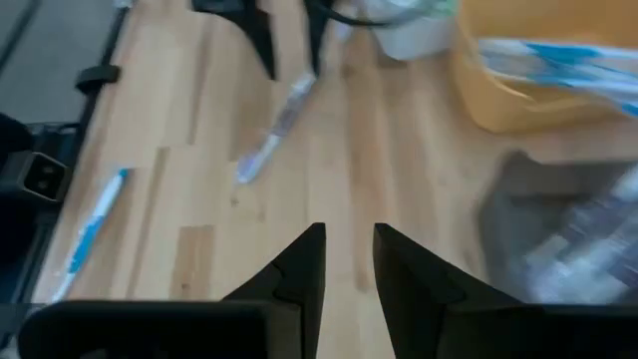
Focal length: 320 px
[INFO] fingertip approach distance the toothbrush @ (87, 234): 0.19 metres
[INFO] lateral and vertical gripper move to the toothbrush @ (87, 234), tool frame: Left 0.25 metres, then down 0.11 metres
